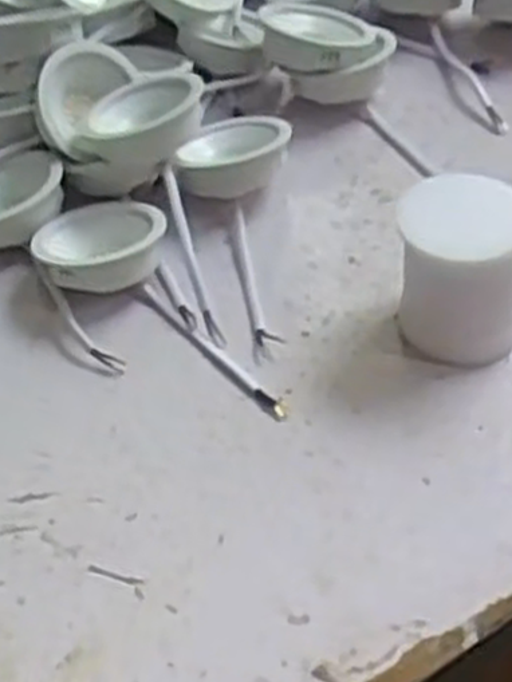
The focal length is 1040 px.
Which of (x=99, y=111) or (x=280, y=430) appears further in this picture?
(x=99, y=111)

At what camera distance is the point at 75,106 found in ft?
1.96

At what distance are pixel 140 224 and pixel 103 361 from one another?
82 mm

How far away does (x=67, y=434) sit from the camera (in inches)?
19.27

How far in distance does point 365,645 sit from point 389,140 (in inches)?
12.77

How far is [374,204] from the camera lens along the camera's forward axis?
598 millimetres

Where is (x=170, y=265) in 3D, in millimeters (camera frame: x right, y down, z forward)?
(-46, -40, 559)

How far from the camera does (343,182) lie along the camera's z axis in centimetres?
61.3

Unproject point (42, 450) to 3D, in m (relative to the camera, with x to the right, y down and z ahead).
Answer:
(-0.101, 0.052, 0.484)

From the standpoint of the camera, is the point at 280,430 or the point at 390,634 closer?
the point at 390,634

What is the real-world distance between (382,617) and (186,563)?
0.08 m

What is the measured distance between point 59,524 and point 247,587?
89 mm

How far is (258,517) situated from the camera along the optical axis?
0.46 meters

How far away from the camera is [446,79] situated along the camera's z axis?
673mm

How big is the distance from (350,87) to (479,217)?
0.19 meters

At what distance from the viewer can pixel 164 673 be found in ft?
1.35

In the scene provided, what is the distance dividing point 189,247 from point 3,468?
163 mm

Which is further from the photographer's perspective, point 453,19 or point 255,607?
point 453,19

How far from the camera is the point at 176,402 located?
50.2 cm

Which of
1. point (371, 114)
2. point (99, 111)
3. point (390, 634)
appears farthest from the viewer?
point (371, 114)

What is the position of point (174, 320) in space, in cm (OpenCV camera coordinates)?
(-4.2, -1.0, 53.7)

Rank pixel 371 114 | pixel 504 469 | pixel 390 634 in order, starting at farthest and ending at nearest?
1. pixel 371 114
2. pixel 504 469
3. pixel 390 634

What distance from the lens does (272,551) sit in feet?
1.47
